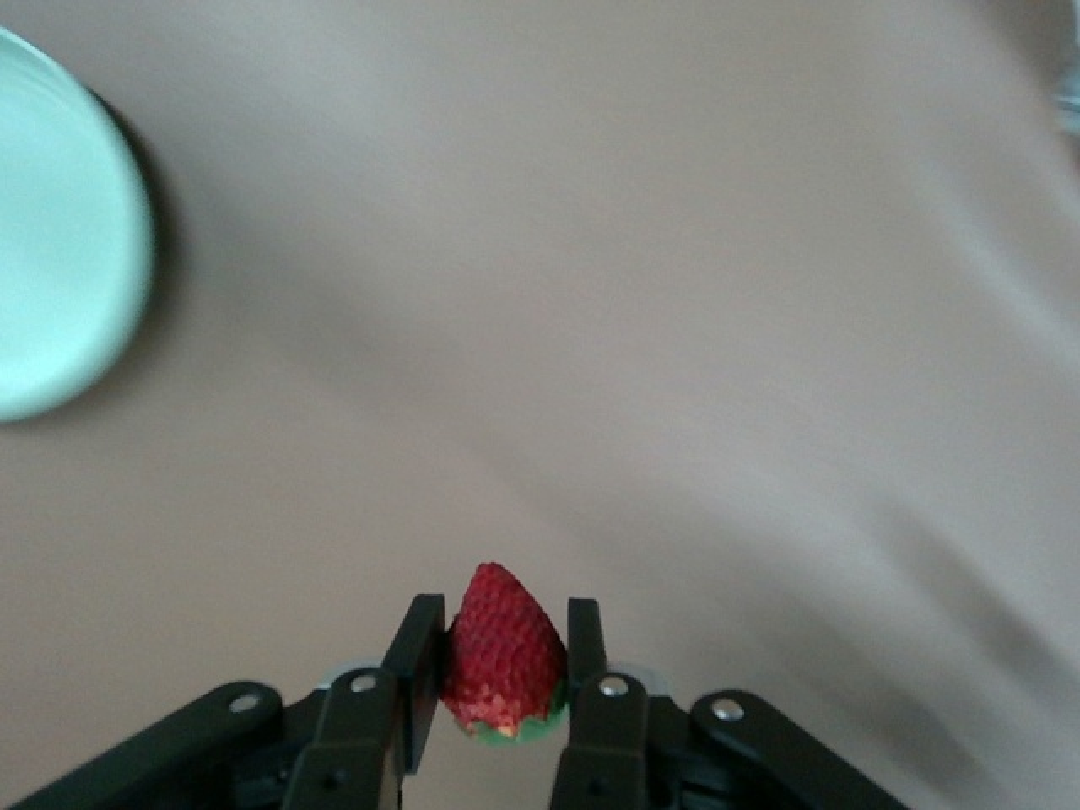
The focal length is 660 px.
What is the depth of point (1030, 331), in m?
0.36
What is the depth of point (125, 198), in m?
0.34
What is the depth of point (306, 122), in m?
0.34
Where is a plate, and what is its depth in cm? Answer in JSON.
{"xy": [76, 235], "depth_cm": 34.3}
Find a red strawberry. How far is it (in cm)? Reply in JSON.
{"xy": [503, 682], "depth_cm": 13.2}
